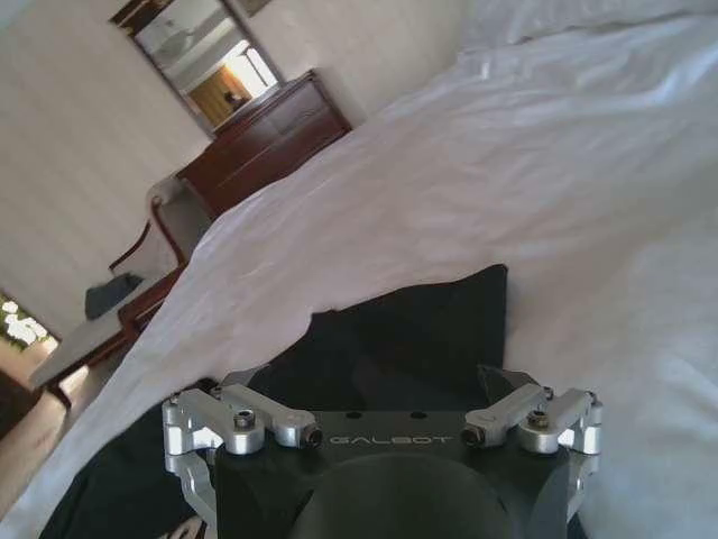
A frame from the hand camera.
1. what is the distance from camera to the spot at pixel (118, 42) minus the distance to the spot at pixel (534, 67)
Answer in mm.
About 2217 mm further away.
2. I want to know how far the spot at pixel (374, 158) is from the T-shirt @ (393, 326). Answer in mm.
Roughly 578 mm.
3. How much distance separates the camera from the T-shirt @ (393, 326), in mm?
I'd estimate 399 mm.
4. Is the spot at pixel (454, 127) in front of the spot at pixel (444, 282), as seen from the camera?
no
